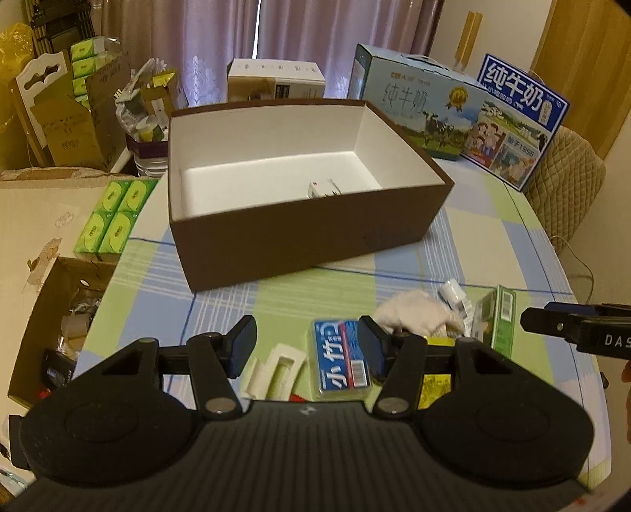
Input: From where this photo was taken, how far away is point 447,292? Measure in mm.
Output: 356 mm
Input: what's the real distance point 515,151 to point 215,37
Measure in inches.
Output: 56.0 in
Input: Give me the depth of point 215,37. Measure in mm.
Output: 1152 mm
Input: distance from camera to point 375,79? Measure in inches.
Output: 18.4 in
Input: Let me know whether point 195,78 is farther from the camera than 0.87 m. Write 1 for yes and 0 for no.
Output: 1
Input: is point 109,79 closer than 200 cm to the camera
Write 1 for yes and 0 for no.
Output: 1
